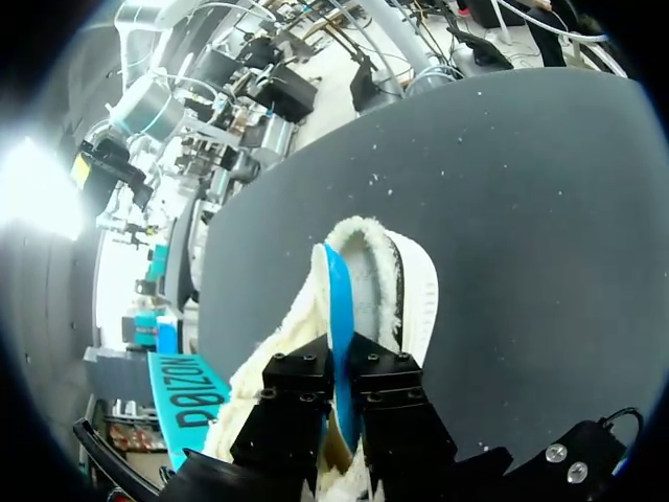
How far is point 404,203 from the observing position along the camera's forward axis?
17.2 cm

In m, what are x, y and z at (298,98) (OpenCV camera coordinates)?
(-0.433, -1.506, 1.648)

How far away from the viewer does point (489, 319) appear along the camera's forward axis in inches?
4.56

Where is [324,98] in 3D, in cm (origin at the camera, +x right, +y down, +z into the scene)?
(-19.1, -154.0, 171.5)

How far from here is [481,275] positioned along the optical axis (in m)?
0.125

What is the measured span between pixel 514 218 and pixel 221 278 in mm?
477

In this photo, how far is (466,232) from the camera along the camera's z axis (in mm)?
136

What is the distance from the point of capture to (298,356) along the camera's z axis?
0.089 m

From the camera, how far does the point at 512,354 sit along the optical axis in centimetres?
10.0

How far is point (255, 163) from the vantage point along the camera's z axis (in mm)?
1965

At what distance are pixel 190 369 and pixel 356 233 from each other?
1.582 feet

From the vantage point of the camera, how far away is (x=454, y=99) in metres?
0.150

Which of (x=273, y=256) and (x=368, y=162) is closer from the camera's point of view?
(x=368, y=162)

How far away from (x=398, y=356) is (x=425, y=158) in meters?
0.156

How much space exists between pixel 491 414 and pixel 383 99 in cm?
106.4

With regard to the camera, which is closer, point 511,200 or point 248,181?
point 511,200
